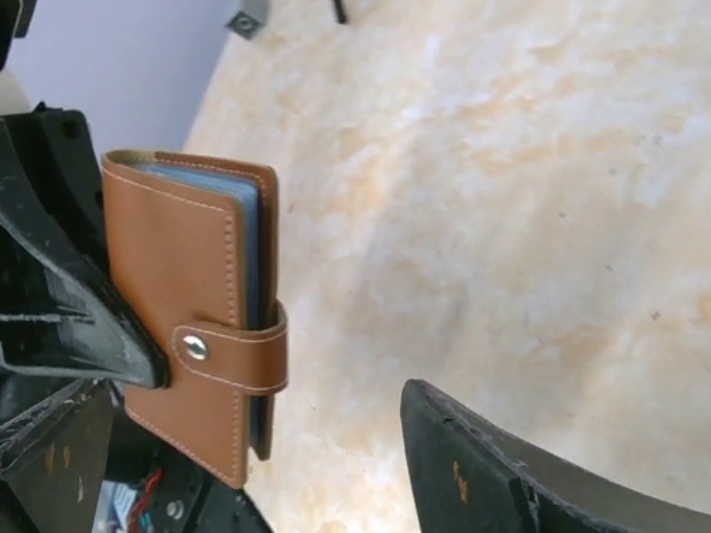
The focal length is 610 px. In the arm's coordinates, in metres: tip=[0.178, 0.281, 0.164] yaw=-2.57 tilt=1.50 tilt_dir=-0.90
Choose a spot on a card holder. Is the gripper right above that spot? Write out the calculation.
Card holder: pixel (190, 204)
Where the gripper would land: (592, 497)
Offset right in the image ≈ -0.011 m
Offset up in the image ≈ 0.062 m
Image right, in the arm's axes = (cos(yaw), sin(yaw)) = (cos(-2.57), sin(-2.57)) = (-0.841, -0.541)
Image up, in the arm's axes = (-sin(yaw), cos(yaw)) = (0.541, -0.841)
Move = offset right × image right + offset up × image up = -0.011 × (-0.841, -0.541) + 0.062 × (0.541, -0.841) = (0.043, -0.046) m
Goal = tip + move = (0.178, 0.281) + (0.043, -0.046) = (0.221, 0.235) m
Length of the move = √(0.043² + (-0.046)²) = 0.063 m
Lined up (within 0.02 m)? 0.063 ≥ 0.02, so no
